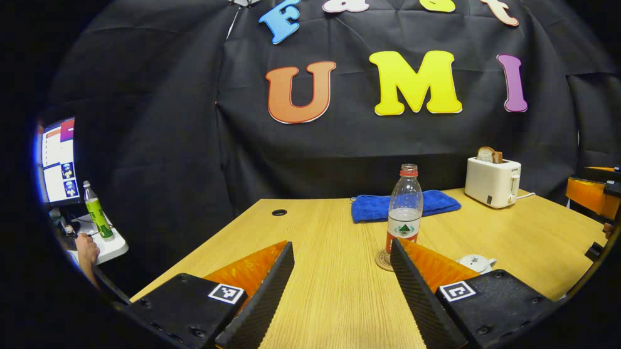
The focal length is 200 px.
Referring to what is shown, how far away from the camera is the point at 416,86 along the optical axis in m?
0.548

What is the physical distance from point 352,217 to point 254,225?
280 mm

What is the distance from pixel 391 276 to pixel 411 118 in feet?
1.806

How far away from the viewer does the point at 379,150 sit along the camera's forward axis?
0.635 m

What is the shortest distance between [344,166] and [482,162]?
47.2 cm

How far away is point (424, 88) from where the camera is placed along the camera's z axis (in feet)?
1.775

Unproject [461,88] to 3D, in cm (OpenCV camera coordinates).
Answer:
(52.1, -34.5, 49.6)

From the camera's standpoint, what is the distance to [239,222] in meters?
0.572

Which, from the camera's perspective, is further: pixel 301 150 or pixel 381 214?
pixel 301 150

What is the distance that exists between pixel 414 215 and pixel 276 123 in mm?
606

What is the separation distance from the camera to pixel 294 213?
2.062 feet

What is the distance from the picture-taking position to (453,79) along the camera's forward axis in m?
0.497

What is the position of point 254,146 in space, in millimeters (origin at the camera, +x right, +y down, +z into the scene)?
(-223, -118, 761)

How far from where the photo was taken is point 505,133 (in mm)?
472

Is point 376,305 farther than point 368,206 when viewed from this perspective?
No

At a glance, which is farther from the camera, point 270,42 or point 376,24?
point 270,42

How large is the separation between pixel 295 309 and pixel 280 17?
3.676 feet

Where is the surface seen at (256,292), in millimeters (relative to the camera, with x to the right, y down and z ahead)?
(-30, 67, 82)

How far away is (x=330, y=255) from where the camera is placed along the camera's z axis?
1.248ft

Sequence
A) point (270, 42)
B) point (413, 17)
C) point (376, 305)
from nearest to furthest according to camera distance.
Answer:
point (376, 305), point (413, 17), point (270, 42)

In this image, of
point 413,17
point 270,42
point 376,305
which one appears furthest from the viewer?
point 270,42

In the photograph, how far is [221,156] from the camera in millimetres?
779

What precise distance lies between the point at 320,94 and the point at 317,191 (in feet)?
1.333
